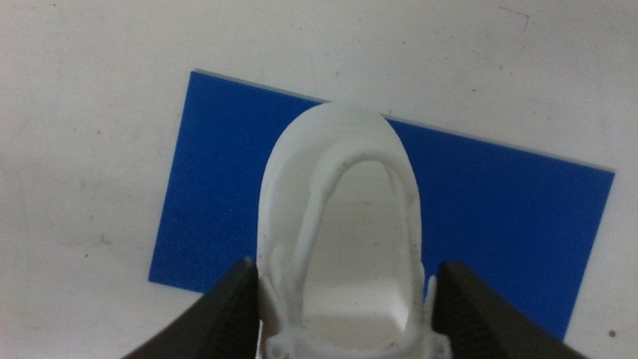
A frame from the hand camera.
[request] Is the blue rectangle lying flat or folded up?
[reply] It is lying flat on the pale surface.
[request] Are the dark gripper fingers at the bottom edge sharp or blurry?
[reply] Blurry and out of focus.
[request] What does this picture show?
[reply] A white, rounded object with a raised rim is seen between two dark gripper fingers, above a flat blue rectangle on a pale, speckled surface.
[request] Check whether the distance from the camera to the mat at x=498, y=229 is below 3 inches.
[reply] No.
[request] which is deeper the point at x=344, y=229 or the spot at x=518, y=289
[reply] The spot at x=518, y=289.
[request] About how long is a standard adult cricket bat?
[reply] A standard adult cricket bat is a little under one metre long.
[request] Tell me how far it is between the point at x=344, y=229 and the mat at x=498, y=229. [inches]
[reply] 3.5 inches.
